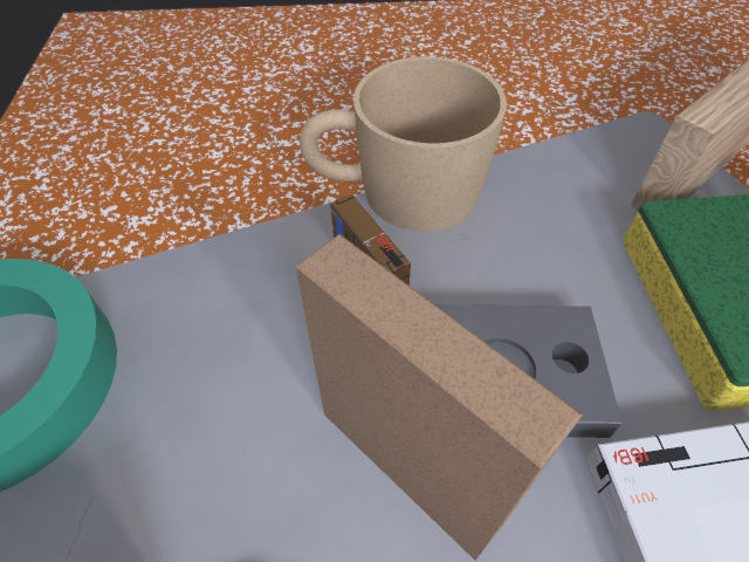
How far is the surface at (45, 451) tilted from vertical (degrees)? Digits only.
0
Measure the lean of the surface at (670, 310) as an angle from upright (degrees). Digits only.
0
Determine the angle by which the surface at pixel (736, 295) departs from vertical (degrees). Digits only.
90
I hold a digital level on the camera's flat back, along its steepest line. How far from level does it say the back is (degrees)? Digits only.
37
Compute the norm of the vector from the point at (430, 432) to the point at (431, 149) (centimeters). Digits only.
14.2
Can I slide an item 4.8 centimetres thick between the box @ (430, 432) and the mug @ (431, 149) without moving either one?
Yes.
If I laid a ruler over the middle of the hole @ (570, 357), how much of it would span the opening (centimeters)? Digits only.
1.6
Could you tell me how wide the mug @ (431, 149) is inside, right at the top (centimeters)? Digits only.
7.1
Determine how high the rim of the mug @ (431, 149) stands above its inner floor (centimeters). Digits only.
5.9
